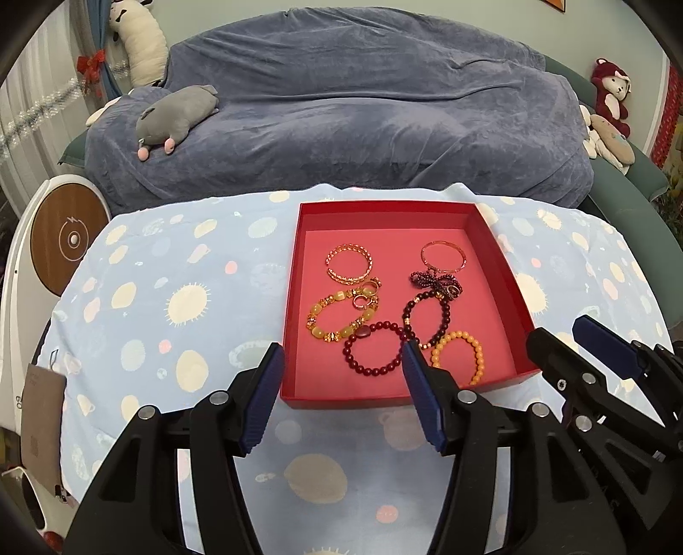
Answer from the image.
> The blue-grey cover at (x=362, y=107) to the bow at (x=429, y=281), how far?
Approximately 82.9 centimetres.
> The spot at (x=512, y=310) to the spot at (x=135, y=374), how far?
Approximately 44.5 centimetres.
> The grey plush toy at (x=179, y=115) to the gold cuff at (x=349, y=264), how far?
Approximately 94.3 centimetres.
